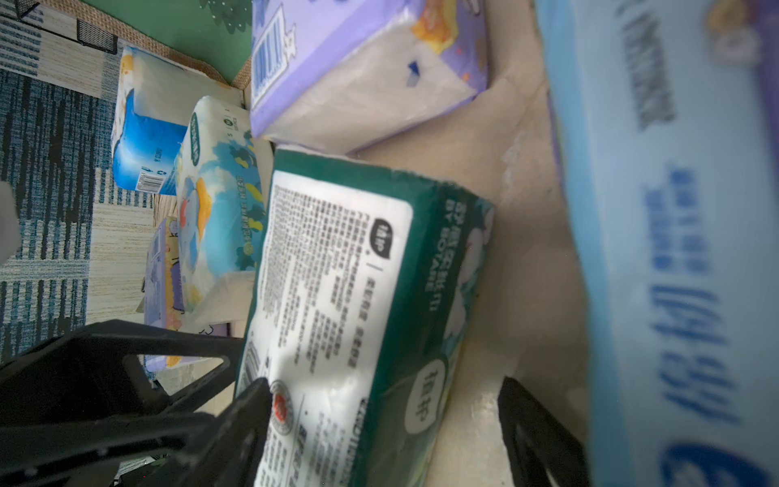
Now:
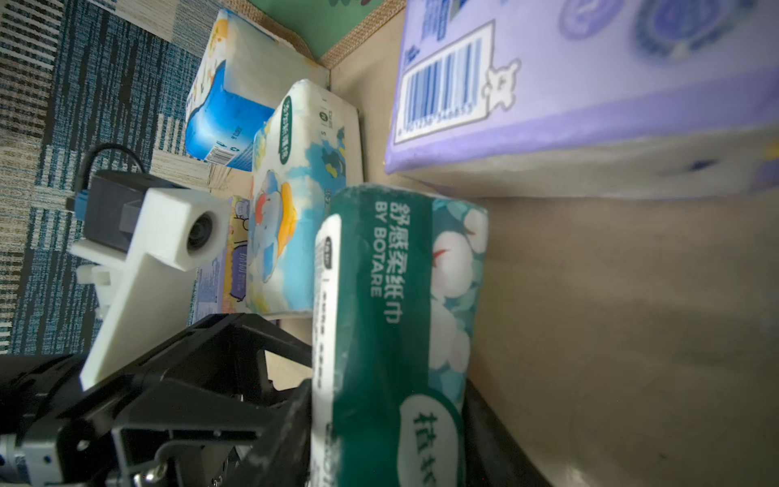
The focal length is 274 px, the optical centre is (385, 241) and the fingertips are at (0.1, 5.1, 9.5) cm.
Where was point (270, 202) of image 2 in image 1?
[190, 202]
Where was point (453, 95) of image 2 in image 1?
[272, 60]
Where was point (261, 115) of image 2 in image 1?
[176, 134]
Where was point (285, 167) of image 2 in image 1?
[197, 167]
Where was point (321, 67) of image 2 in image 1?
[233, 88]
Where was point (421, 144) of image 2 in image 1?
[263, 102]
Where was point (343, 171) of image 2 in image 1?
[253, 163]
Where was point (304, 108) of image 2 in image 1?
[207, 117]
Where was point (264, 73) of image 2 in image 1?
[174, 97]
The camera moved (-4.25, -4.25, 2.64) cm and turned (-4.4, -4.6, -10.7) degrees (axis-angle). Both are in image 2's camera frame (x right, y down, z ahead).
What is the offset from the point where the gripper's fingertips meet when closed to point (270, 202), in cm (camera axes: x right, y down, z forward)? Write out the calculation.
Same point in image 1: (190, 202)
Lens distortion: small
Corrected for the turn = (190, 202) rotated by (4.4, 4.6, 10.7) degrees = (230, 150)
Shift in y = 150 - 202 = -52 px
Pixels from centre = 150 - 241 = -91 px
Depth = (focal length * move down - pixels from centre * move ahead) / shift = (274 * (-4.25) - (-91) * 2.64) / (-52) = (-1164.5 - (-240.24)) / (-52) = -924.26 / (-52) = 17.8 cm
Right of the camera ≈ -7.4 cm
Down from the camera ≈ -2.3 cm
From the fingertips = (right, down, depth) - fingertips = (-7.4, -2.3, 17.8) - (0.1, 5.1, 9.5) = (-7.5, -7.4, 8.3) cm
Between the fingers? no
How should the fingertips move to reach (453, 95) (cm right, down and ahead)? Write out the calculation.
Same point in image 1: (272, 60)
Lens distortion: small
Corrected for the turn = (272, 60) rotated by (4.4, 4.6, 10.7) degrees = (329, 16)
Shift in x = 329 - 453 = -124 px
Pixels from centre = 329 - 385 = -56 px
Depth = (focal length * move right - pixels from centre * move ahead) / shift = (274 * (-4.25) - (-56) * 2.64) / (-124) = (-1164.5 - (-147.84)) / (-124) = -1016.66 / (-124) = 8.2 cm
Right of the camera ≈ 2.0 cm
Down from the camera ≈ -4.0 cm
From the fingertips = (right, down, depth) - fingertips = (2.0, -4.0, 8.2) - (0.1, 5.1, 9.5) = (1.9, -9.1, -1.3) cm
Between the fingers? no
